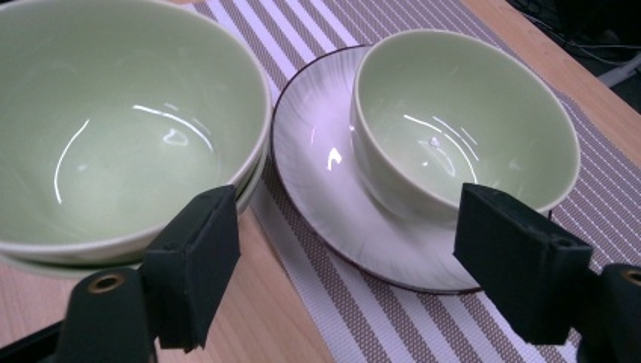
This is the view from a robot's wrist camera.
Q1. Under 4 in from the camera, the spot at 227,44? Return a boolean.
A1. false

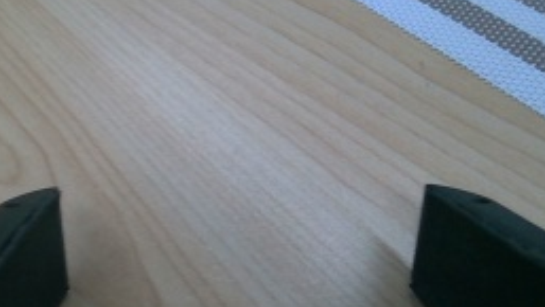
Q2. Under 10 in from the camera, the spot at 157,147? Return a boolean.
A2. true

